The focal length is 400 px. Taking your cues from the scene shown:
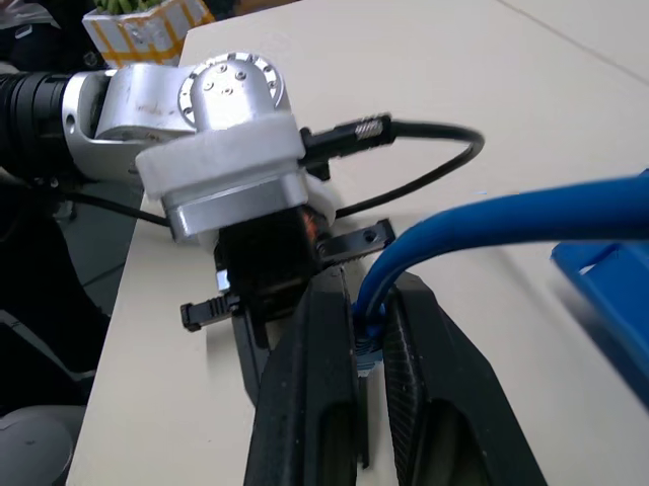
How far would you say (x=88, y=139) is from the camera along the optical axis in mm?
197

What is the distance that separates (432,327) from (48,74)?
0.776 ft

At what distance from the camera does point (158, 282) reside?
0.798ft

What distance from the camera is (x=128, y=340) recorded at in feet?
0.719

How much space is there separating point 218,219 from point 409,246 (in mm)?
69

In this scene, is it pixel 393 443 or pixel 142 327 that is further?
pixel 142 327

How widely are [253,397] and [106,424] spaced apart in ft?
0.282

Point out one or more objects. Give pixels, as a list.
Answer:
- blue cable [507, 217]

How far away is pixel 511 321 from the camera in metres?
0.187

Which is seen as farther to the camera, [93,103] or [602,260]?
[93,103]

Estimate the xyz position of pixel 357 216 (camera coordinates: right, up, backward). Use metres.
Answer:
(0.022, 0.016, -0.241)

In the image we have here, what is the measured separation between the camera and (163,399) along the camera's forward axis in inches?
7.56

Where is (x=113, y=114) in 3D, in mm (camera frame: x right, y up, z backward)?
(-101, 63, -193)

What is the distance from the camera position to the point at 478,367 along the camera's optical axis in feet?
0.213

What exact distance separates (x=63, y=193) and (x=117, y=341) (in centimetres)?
9.1

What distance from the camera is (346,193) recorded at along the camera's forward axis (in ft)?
0.840

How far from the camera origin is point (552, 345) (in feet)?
0.577

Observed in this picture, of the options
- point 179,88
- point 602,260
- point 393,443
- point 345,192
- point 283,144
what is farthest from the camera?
point 345,192
